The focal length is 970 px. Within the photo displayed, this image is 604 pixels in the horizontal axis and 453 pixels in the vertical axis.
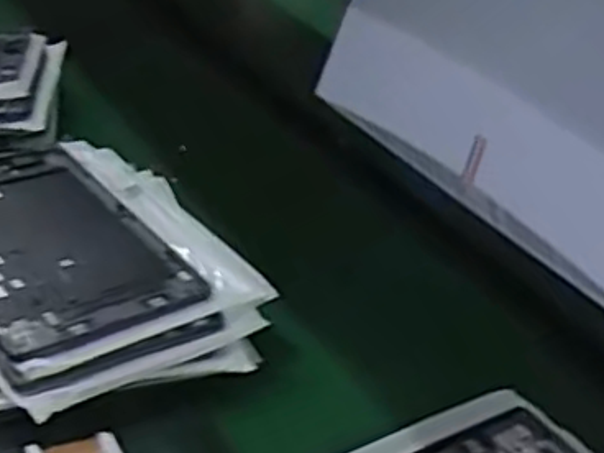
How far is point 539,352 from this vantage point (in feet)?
3.54

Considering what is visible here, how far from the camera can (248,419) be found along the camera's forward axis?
2.262ft

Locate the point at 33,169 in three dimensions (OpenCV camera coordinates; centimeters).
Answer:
(-23.1, -4.9, 82.4)

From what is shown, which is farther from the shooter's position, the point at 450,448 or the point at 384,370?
the point at 384,370

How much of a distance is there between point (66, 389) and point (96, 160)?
0.27 meters

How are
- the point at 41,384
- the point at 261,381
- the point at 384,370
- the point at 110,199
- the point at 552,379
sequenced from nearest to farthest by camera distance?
the point at 41,384 < the point at 261,381 < the point at 110,199 < the point at 552,379 < the point at 384,370

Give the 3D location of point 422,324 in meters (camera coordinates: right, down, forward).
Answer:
(0.144, 0.117, 1.183)

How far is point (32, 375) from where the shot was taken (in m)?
0.63

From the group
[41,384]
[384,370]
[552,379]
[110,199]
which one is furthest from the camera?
[384,370]

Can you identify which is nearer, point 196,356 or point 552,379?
point 196,356

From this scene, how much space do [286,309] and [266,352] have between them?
0.139 feet

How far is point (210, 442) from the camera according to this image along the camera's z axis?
660mm

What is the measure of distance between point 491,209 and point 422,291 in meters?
0.41

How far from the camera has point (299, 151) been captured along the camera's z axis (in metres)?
1.14

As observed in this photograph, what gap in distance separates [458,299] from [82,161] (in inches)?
19.84

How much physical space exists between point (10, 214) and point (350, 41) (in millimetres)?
352

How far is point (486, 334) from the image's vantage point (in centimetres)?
114.8

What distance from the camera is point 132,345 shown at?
2.197ft

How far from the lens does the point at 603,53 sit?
695 millimetres

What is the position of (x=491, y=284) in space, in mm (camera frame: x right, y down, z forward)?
(215, 66, 1122)

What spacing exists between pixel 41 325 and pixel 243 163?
51.8 centimetres

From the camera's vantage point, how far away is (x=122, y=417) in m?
0.64

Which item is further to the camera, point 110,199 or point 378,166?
point 378,166
